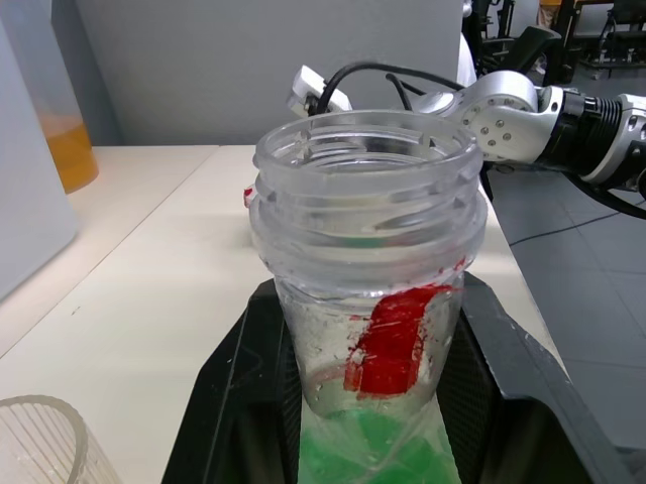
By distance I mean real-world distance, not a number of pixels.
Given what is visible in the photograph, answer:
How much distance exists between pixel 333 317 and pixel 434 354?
19mm

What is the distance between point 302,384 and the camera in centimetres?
7.2

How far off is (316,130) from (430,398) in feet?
0.178

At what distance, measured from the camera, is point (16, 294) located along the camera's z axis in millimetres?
354

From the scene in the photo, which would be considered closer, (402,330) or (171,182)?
(402,330)

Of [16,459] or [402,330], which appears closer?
[402,330]

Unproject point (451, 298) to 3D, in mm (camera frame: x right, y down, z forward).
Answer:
(20, 10, 64)

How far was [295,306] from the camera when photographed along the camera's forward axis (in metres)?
0.064

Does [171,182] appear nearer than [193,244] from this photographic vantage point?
No

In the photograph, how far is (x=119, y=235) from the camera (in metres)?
0.433

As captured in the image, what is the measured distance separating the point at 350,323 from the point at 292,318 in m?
0.011

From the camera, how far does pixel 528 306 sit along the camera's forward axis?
0.275 m

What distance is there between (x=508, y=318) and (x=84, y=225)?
501 millimetres

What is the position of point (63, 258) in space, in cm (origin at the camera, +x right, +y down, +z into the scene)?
(-26.2, 2.0, 39.8)

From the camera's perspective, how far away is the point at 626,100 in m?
0.274

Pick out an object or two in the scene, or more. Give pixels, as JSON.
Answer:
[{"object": "juice bottle", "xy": [368, 273]}, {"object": "glass", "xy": [40, 444]}]

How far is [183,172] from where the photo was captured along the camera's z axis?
57.3 cm

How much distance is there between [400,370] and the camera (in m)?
0.065
